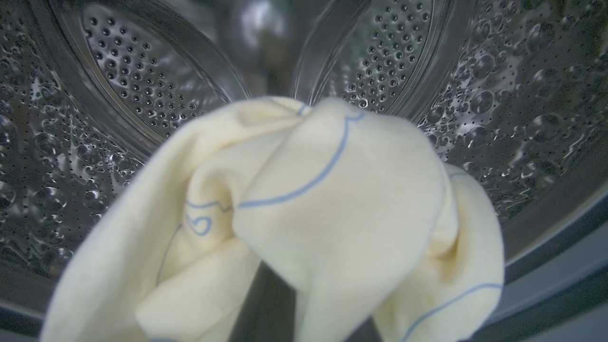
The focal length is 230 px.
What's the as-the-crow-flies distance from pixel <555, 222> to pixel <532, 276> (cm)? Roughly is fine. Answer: 3 centimeters
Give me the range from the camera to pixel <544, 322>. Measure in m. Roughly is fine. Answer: 0.10 meters
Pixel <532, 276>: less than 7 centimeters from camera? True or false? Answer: false
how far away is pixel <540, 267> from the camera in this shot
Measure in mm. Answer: 115 millimeters
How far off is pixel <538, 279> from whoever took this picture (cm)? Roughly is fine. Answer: 11 centimeters
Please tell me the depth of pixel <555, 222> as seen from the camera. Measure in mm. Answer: 117 millimeters
